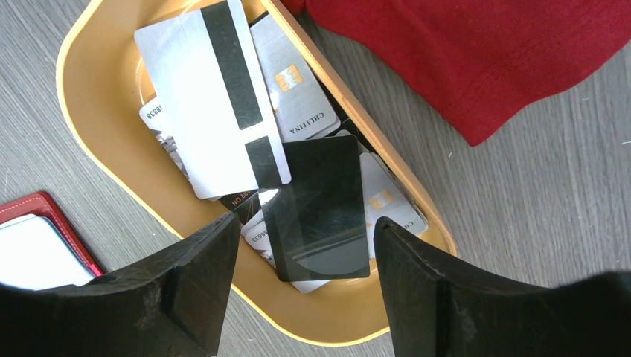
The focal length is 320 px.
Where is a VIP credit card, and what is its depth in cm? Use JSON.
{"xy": [303, 109], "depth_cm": 14.8}
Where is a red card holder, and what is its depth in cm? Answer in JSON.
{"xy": [36, 204], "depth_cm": 20.4}
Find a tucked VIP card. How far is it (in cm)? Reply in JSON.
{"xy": [198, 51], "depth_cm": 14.2}
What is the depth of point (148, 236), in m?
0.209
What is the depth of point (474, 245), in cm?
18.6
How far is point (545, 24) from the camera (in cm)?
12.8
